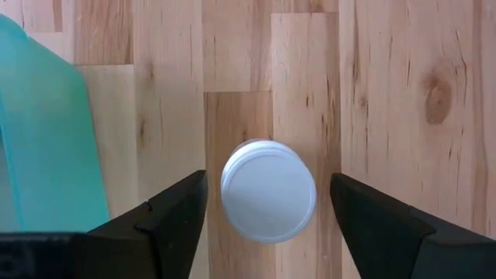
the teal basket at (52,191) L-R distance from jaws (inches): left 4.0
